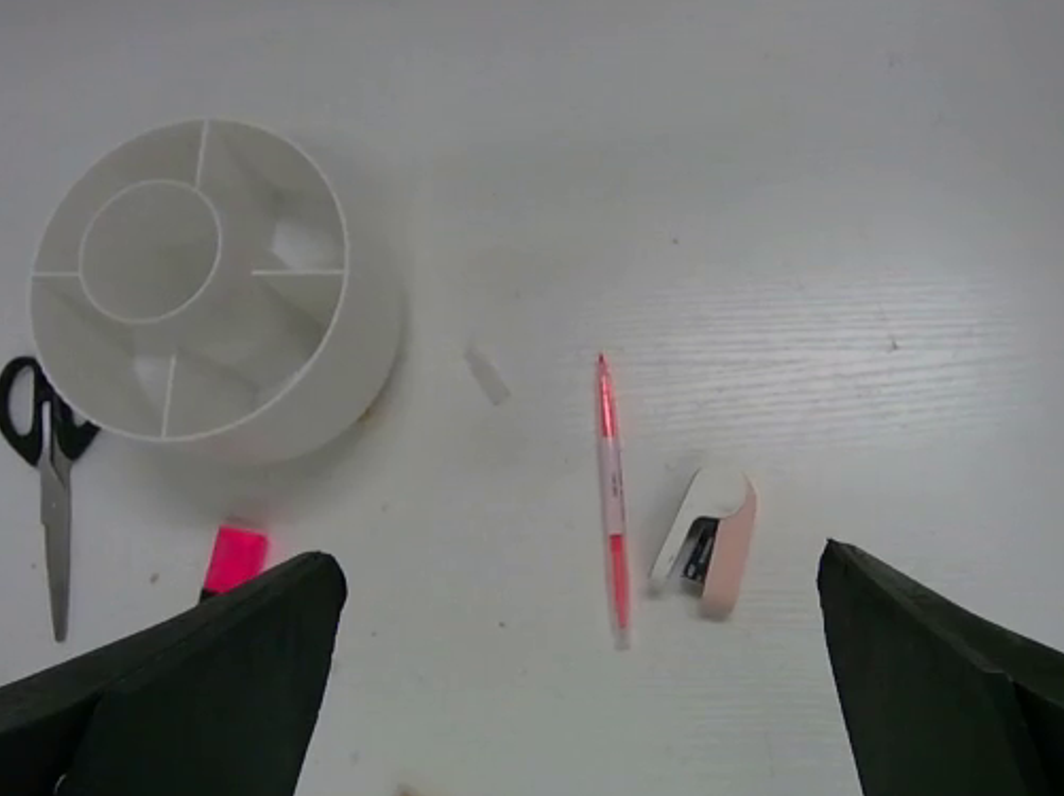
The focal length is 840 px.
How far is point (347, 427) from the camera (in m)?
0.411
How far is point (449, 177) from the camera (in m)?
0.458
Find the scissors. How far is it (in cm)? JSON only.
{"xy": [54, 440], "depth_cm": 44.9}
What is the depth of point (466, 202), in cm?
45.4
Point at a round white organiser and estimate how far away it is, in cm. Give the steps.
Position in the image: (209, 319)
Edges: (108, 155), (300, 452)
Size in pixels = √((300 − 108)² + (452 − 155)²) = 354 px
Physical size ≈ 15.9 cm
Depth = focal length × physical size ÷ size in pixels = 840 × 15.9 ÷ 354 = 37.7 cm
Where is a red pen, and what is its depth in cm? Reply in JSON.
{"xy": [610, 451], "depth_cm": 42.2}
